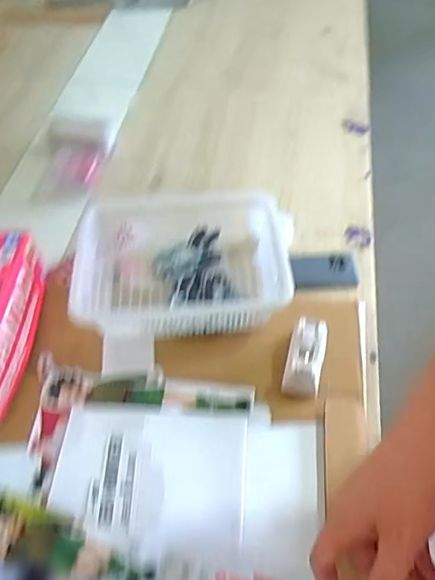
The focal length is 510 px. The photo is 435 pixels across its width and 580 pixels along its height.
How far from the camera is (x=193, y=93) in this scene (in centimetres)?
129.8

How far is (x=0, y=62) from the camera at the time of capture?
1412 millimetres

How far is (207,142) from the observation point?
120.6cm

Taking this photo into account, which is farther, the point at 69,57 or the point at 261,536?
the point at 69,57

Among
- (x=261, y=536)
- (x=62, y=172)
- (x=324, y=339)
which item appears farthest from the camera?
(x=62, y=172)

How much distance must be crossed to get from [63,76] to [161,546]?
4.442 feet

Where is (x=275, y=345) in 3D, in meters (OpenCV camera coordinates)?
(0.100, 0.096, 0.868)

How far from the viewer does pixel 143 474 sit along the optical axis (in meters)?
0.716

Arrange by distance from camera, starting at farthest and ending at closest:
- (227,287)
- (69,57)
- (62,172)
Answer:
(69,57), (62,172), (227,287)

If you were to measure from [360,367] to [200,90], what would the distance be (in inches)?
33.00

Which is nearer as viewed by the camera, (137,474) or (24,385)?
(137,474)

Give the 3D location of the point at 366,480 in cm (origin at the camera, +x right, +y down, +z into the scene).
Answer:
(11.0, 14.1, 37.1)

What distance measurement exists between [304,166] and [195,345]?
0.561 metres

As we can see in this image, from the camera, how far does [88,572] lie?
0.623 meters

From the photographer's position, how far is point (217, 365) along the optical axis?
854 mm

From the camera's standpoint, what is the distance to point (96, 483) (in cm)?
71.7

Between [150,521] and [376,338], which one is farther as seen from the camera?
[376,338]

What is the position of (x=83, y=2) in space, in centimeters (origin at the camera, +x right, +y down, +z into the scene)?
(-46.3, -99.1, 177.7)

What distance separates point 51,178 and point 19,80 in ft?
1.678

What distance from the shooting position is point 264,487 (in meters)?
0.694

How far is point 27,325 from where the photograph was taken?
85.0cm

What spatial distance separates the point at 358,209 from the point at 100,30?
1.027 meters

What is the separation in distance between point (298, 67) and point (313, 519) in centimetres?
111.1
